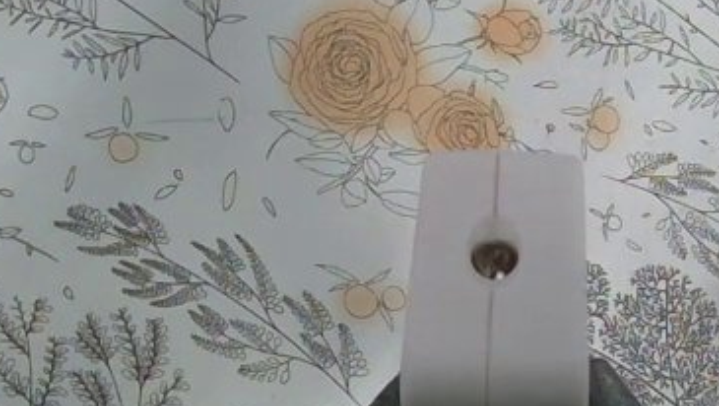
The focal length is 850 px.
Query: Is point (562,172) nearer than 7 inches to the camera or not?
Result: Yep
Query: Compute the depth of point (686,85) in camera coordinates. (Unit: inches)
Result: 11.6
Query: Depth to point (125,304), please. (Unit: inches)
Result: 11.3
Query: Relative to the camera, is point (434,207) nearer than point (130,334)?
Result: Yep
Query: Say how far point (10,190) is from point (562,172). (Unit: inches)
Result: 9.0
